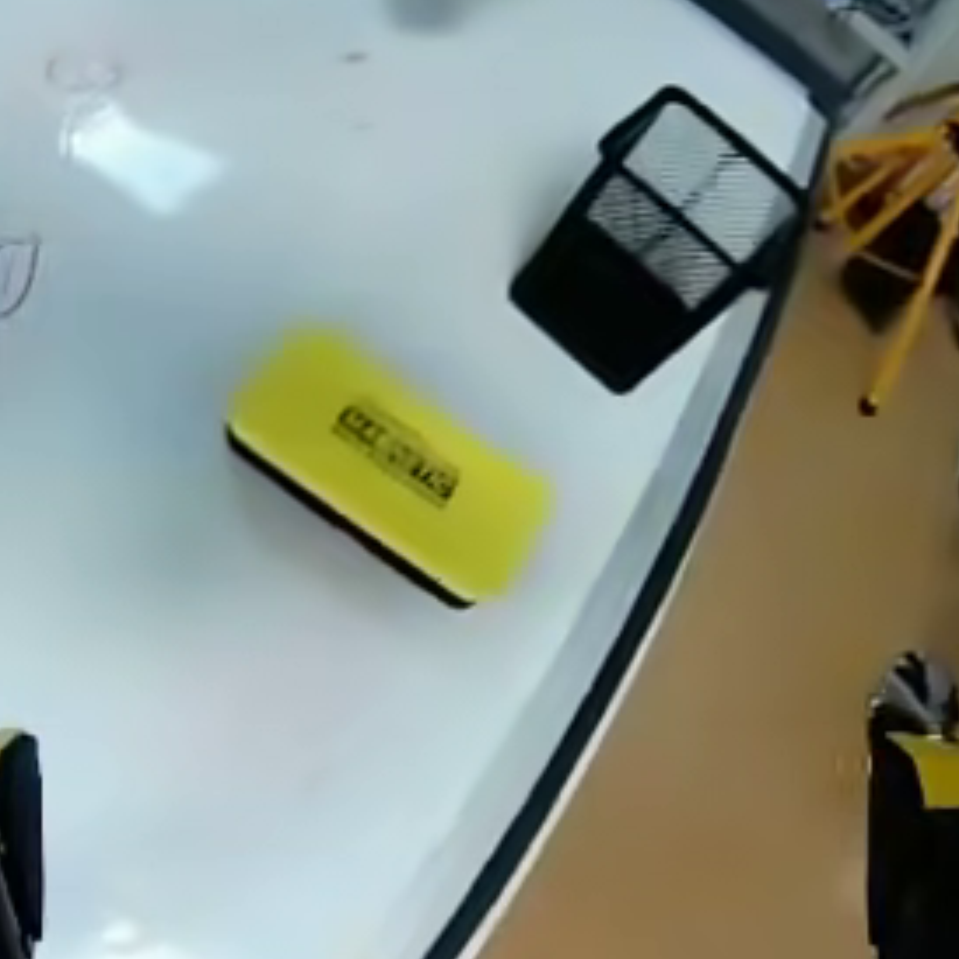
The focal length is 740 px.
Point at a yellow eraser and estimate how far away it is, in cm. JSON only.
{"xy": [323, 414], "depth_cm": 24.3}
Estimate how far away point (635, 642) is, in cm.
28.6
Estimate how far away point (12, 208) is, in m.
0.261
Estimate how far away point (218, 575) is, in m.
0.236
